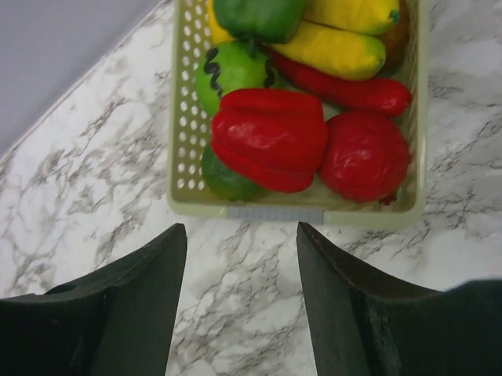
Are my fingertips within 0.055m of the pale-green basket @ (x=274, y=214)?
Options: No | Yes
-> No
